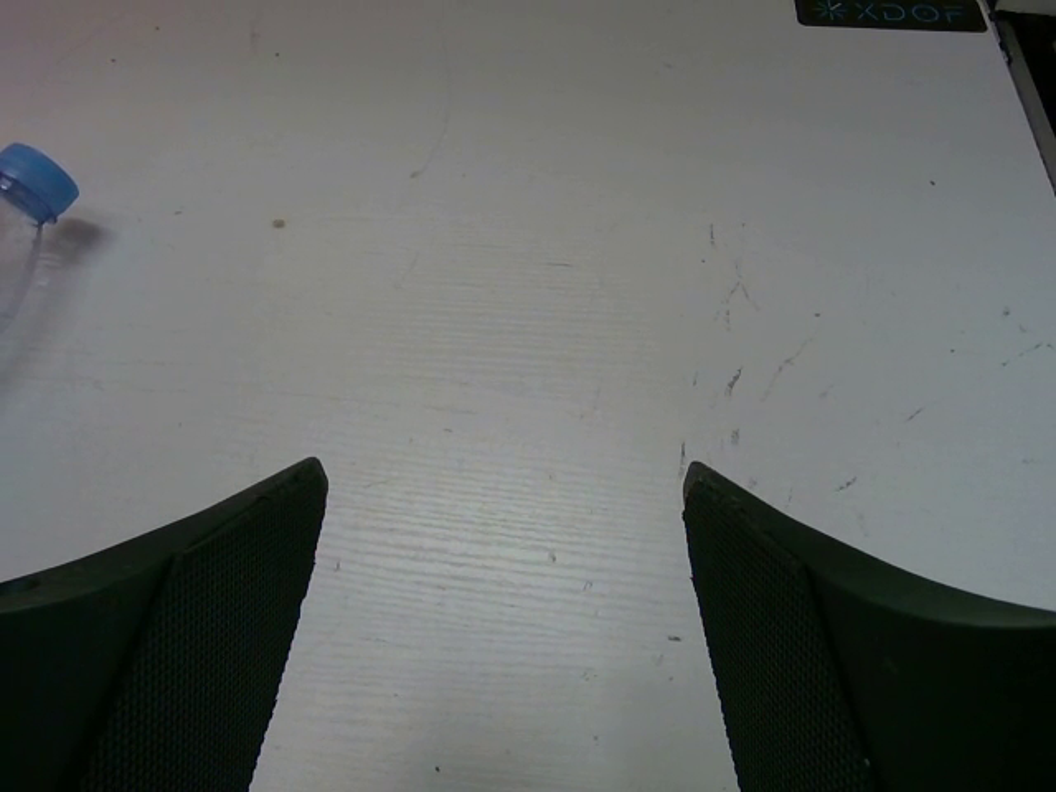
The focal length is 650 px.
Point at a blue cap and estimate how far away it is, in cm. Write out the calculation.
Position in the image: (35, 182)
Endpoints: (15, 204), (50, 158)
Apparent size = sqrt((50 - 15)^2 + (204 - 158)^2) = 58 px
True size ≈ 2.6 cm
Depth = focal length * true size / apparent size = 650 * 2.6 / 58 = 29.1 cm
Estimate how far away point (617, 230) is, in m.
0.317
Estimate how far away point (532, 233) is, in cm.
31.7
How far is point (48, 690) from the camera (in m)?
0.065
